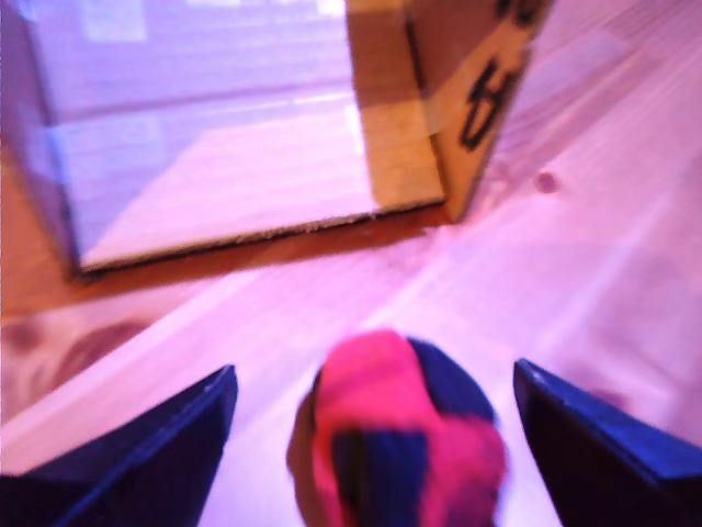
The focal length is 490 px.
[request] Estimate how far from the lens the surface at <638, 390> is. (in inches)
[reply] 5.8 inches.
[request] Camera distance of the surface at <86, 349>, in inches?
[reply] 5.4 inches.
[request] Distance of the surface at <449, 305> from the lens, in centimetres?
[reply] 15.6 centimetres.
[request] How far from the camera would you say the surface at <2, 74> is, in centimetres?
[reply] 13.8 centimetres.
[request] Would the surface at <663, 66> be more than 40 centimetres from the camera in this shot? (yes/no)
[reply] No.
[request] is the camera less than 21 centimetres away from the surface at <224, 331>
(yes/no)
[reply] Yes.
